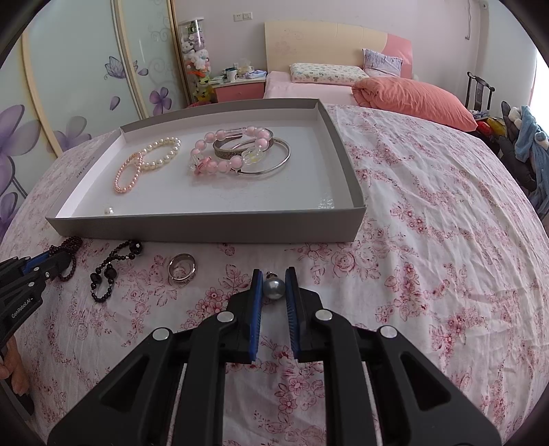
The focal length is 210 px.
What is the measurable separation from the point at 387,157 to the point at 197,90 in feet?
6.862

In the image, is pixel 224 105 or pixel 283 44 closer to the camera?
pixel 224 105

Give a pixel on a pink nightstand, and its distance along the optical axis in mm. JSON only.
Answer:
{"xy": [240, 89], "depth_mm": 1563}

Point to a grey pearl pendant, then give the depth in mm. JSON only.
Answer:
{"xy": [273, 288], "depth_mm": 115}

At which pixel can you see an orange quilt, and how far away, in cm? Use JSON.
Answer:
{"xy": [412, 96], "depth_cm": 74.8}

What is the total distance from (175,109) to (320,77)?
1349 mm

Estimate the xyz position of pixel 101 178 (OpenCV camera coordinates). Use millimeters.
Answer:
(-246, -63, 222)

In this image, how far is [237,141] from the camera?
23.4 cm

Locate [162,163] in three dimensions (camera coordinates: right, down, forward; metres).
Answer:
(-0.130, -0.069, 0.216)

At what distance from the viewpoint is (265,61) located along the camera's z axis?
160.7 cm

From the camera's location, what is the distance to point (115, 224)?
13.0cm

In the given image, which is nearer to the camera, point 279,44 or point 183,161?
point 183,161

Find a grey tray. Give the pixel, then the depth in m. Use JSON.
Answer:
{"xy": [213, 232], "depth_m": 0.132}

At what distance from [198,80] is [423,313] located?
2213 millimetres

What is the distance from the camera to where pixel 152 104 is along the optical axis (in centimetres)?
129.2

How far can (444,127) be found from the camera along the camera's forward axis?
29.1 cm

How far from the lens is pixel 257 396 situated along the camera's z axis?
8.3cm

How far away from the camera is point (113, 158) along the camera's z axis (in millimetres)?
253

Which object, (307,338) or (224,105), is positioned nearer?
(307,338)

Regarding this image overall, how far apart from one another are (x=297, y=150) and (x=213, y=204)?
0.106 metres

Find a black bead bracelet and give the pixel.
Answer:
(110, 271)

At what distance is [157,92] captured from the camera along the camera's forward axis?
132.1cm

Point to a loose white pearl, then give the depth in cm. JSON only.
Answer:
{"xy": [109, 210], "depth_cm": 16.2}
